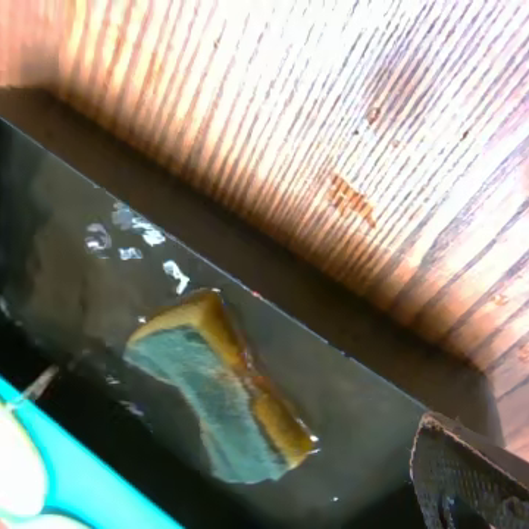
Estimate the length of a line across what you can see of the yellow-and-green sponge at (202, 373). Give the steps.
Real size ≈ 9.6 cm
Edges: (162, 312), (274, 480)
Apparent size = √((274 - 162)² + (480 - 312)²) = 202 px
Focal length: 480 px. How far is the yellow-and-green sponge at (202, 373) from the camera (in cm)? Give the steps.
Depth = focal length × real size / apparent size = 480 × 9.6 / 202 = 22.8 cm
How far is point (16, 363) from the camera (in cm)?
31.2
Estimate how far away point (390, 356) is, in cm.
16.4
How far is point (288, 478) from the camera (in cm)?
26.3
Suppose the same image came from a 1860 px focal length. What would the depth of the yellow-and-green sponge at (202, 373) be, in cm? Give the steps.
Depth = focal length × real size / apparent size = 1860 × 9.6 / 202 = 88.4 cm
